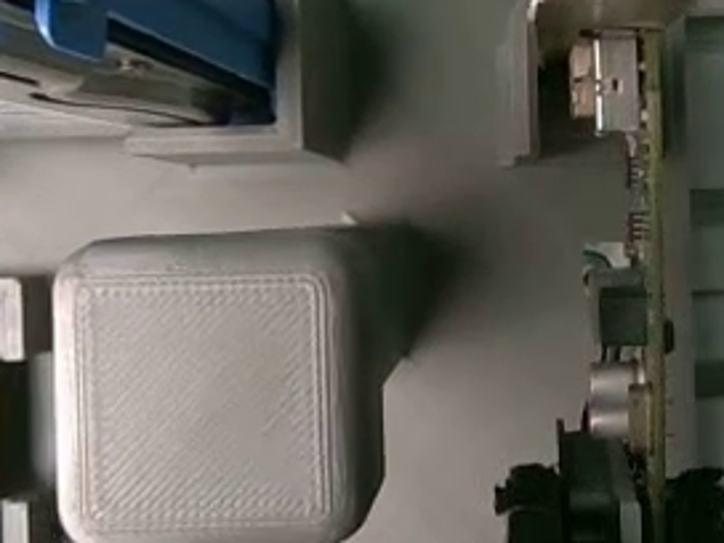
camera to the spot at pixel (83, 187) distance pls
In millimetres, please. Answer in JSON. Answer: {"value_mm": 246}
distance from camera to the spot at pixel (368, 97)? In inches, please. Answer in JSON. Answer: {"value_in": 9.3}
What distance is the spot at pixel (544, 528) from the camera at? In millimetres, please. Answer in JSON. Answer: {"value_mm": 131}
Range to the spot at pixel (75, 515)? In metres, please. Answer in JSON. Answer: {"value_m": 0.103}
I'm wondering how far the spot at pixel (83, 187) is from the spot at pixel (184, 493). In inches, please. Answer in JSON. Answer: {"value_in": 6.2}
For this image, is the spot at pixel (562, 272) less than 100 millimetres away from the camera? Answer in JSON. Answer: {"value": false}
